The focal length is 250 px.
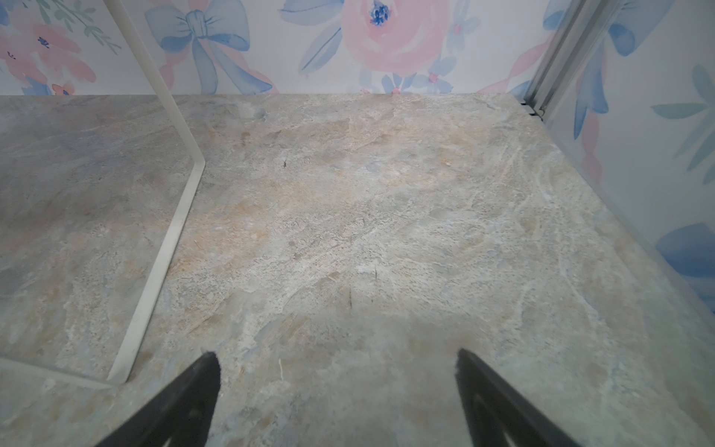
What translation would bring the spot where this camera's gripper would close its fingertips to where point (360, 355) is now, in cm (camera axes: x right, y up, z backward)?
(1.5, -2.8, -6.4)

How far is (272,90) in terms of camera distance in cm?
41.0

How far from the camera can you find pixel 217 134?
31.6cm

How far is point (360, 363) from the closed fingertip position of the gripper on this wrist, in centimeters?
7.1

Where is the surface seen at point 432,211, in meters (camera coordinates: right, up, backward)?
(0.087, 0.010, -0.231)

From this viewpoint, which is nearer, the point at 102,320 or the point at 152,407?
the point at 152,407

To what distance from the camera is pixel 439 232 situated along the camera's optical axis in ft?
0.709

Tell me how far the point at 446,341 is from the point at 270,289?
0.126m

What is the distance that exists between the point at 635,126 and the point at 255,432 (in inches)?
17.60

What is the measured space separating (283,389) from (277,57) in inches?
15.78

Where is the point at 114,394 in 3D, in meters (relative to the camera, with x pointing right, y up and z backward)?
(-0.133, -0.095, -0.148)

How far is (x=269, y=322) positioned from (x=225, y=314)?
32 millimetres

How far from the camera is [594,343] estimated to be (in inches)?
6.31

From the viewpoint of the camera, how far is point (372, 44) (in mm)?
362

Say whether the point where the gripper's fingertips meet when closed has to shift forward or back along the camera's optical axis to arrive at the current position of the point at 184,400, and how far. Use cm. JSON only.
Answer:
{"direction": "back", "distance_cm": 2.1}

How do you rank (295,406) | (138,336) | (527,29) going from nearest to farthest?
1. (295,406)
2. (138,336)
3. (527,29)

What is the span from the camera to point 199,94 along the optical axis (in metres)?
0.383

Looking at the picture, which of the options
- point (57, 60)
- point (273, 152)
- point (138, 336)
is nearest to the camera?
point (138, 336)

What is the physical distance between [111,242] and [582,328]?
365 mm

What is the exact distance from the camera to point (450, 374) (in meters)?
0.151

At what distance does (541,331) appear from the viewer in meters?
0.165

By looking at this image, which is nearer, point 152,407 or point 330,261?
point 152,407

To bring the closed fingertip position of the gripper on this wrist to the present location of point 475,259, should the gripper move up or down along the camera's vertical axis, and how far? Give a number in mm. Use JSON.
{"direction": "up", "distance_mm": 23}

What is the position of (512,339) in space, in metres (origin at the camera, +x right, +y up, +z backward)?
(0.113, -0.071, -0.162)

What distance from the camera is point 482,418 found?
8.0cm

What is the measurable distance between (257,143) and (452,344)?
275 mm

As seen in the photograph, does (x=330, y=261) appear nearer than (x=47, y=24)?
Yes
